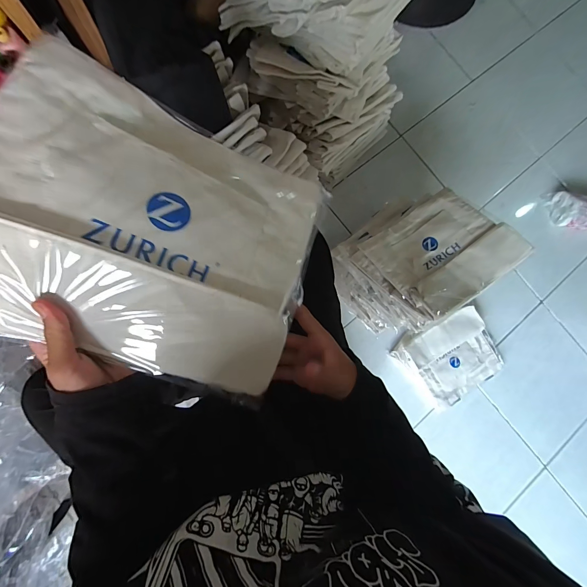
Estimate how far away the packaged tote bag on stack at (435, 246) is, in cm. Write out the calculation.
Edges: (402, 299), (505, 223)
Physical size ≈ 30.4 cm
Size in the image = √((505 - 402)² + (299 - 223)²) = 128 px
Focal length ≈ 310 px
Distance = focal length × physical size / size in the image = 310 × 30.4 / 128 = 73.6 cm
